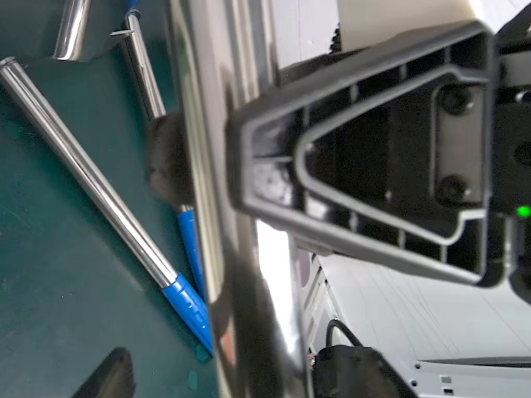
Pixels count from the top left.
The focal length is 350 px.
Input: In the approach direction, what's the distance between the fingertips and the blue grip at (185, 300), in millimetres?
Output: 199 millimetres
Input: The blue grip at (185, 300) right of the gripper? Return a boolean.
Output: false
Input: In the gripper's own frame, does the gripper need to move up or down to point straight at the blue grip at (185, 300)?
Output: down
